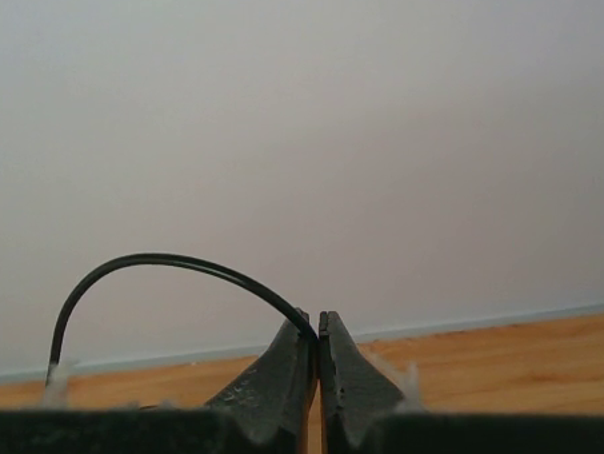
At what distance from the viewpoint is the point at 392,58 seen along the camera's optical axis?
506 mm

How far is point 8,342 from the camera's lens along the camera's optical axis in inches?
32.25

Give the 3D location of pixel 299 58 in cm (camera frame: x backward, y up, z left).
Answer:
(-51.3, 16.3, 0.2)

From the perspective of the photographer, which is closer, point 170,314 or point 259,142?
point 259,142

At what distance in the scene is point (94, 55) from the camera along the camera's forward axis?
1.724 feet

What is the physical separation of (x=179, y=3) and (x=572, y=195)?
46.6 centimetres

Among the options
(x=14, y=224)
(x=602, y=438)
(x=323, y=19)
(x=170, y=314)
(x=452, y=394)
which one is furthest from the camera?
(x=170, y=314)

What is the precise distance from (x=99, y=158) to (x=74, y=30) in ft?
0.463

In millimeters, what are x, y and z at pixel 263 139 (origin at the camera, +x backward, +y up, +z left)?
(-570, 94, 41)

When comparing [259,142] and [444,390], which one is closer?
[259,142]

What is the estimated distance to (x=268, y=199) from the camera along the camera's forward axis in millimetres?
616

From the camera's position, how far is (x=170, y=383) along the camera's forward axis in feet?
2.486

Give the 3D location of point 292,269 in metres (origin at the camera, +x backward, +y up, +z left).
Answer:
(-0.681, -0.056, 0.012)

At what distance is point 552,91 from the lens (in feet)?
1.687

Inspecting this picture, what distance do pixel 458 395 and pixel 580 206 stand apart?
269mm

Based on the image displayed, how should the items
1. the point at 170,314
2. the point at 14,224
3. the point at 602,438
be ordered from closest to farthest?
the point at 602,438
the point at 14,224
the point at 170,314

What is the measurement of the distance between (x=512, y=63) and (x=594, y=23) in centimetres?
7.6

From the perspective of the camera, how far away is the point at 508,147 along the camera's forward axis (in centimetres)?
55.5

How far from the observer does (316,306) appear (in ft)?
2.364

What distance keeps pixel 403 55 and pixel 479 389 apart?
1.319ft

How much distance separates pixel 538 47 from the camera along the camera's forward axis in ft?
1.605

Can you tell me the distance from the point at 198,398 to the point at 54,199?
1.071ft

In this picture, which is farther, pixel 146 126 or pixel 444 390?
pixel 444 390
